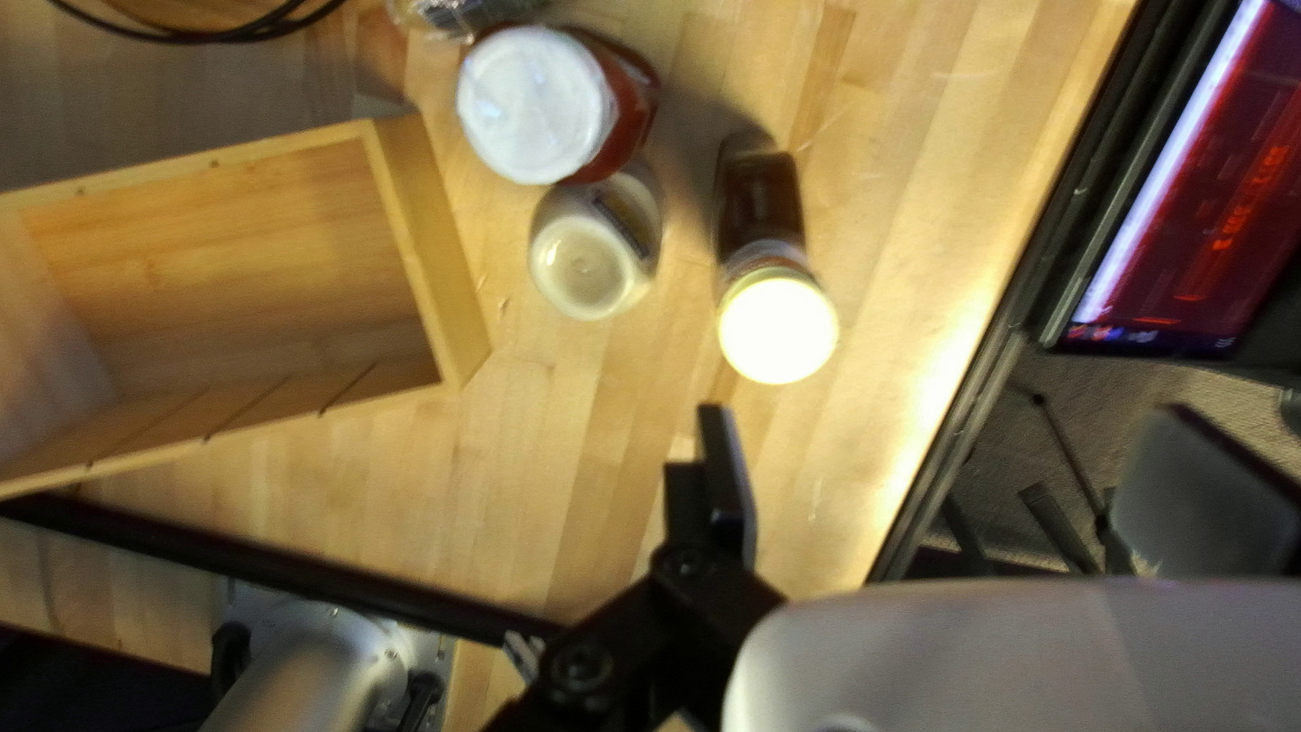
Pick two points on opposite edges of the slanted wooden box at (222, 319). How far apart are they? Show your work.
True span: about 14.8 cm
Opposite edges: (187, 155), (246, 429)
Apparent span = sqrt((246 - 187)^2 + (429 - 155)^2) = 280 px
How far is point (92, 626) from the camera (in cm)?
58.5
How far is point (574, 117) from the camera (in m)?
0.249
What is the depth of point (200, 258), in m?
0.433
